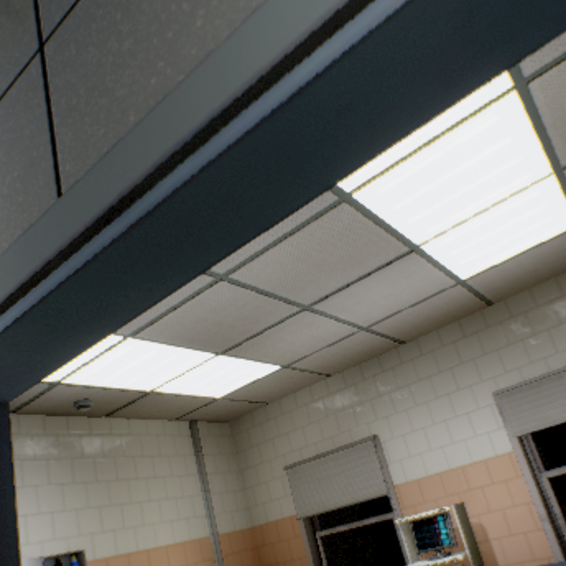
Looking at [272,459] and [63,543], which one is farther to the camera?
[272,459]

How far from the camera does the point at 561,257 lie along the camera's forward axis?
4681 millimetres

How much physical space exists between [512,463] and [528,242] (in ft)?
7.10

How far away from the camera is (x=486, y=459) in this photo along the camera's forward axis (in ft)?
16.4

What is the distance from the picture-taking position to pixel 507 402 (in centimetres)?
498

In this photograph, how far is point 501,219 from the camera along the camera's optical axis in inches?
149

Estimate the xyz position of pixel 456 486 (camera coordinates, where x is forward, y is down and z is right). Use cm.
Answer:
(511, 210, 178)

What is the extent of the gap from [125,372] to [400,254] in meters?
2.57

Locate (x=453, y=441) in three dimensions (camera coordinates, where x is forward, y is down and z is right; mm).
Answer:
(5252, 1675, 1775)

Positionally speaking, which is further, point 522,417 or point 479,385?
point 479,385

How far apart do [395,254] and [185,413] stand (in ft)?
11.7

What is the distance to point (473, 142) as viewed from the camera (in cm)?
294

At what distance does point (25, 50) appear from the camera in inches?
47.3

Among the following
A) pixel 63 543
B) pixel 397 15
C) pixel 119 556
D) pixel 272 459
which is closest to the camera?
pixel 397 15

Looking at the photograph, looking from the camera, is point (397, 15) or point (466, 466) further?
point (466, 466)

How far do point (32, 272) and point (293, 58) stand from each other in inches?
22.8

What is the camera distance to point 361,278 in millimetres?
4112

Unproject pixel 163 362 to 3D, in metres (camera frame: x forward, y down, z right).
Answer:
(4.63, 0.74, -1.05)

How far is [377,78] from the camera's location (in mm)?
696

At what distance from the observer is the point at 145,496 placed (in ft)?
18.1

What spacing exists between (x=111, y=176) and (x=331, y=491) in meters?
5.69

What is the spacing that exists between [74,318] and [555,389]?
484cm

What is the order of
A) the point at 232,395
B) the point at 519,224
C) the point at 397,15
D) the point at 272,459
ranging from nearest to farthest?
the point at 397,15
the point at 519,224
the point at 232,395
the point at 272,459
